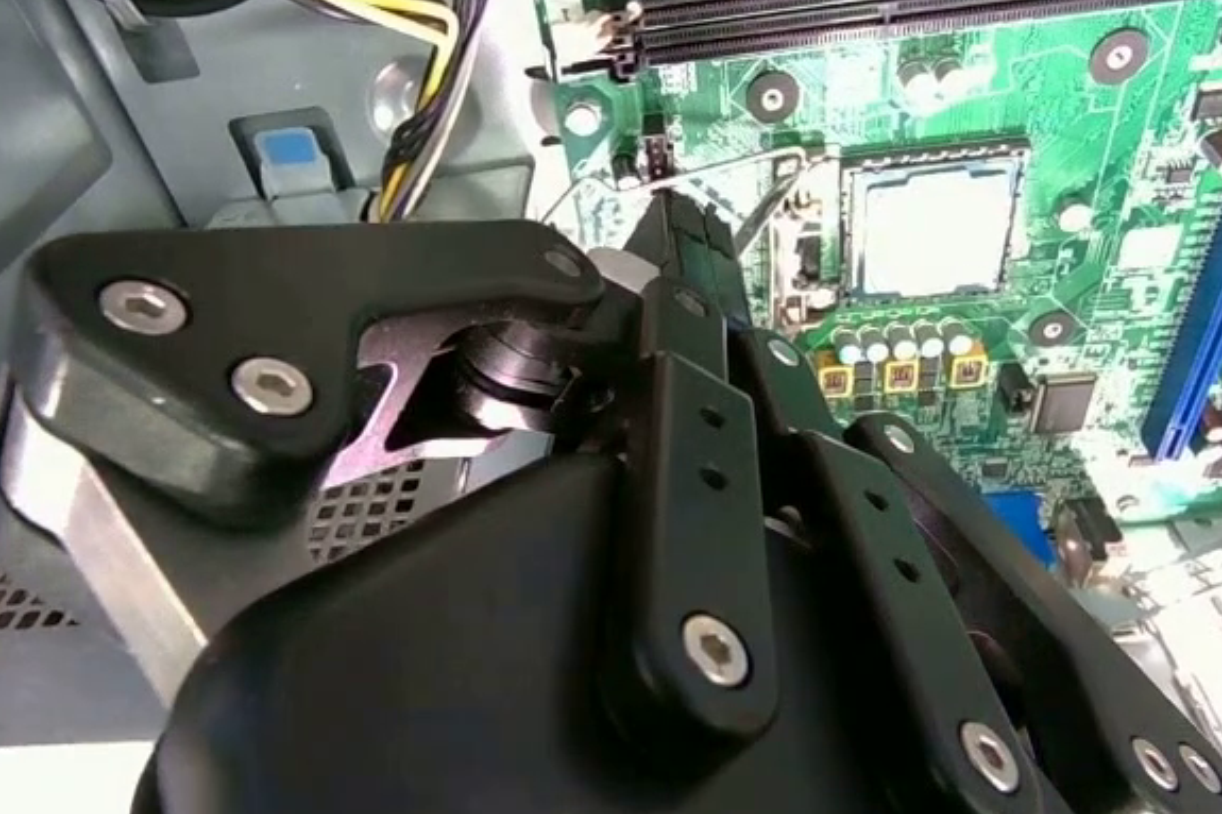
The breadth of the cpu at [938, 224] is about 0.040 metres.
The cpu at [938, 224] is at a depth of 0.205 metres.
